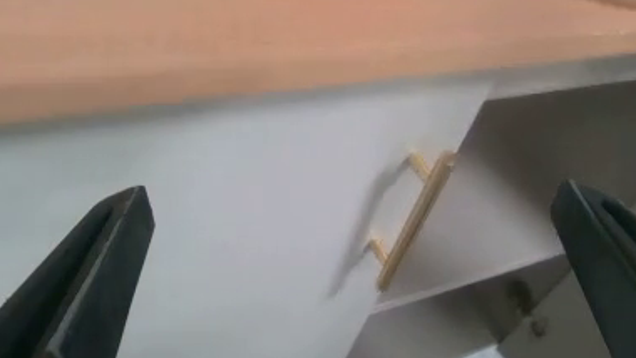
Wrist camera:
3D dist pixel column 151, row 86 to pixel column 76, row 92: 2.4 cm.
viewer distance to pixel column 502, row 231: 68.2 cm.
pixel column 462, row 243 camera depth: 65.2 cm.
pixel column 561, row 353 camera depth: 77.4 cm.
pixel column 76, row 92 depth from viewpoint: 18.0 cm.
